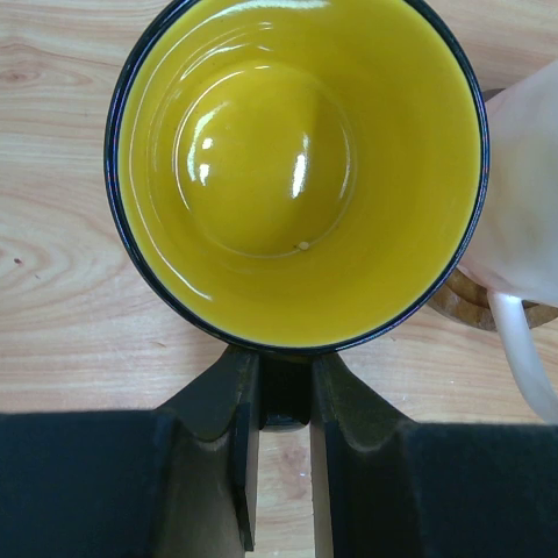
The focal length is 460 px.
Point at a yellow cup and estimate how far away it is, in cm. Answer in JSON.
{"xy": [297, 150], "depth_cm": 13.8}
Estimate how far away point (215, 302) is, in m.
0.109
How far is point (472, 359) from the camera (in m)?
0.220
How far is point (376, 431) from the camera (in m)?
0.071
